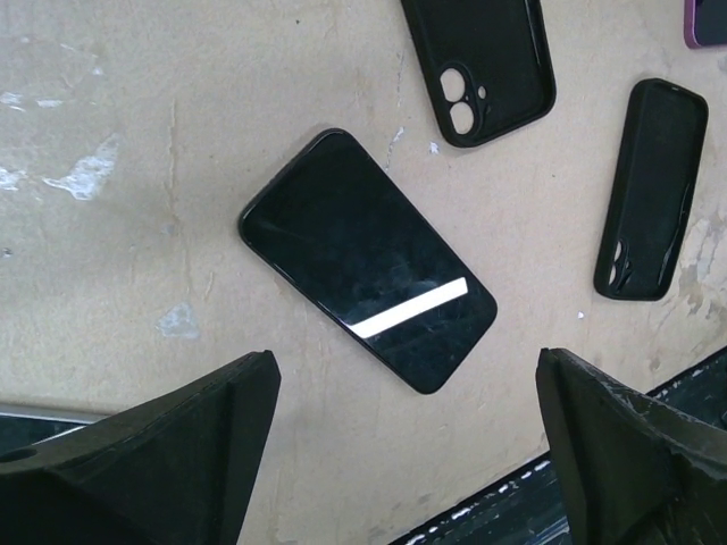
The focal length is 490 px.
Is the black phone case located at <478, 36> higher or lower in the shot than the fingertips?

higher

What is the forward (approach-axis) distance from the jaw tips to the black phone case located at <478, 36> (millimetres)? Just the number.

185

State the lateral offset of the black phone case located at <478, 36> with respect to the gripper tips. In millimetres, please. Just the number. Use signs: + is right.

31

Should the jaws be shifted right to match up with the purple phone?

yes

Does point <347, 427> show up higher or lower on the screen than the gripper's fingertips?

lower

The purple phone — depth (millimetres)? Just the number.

343

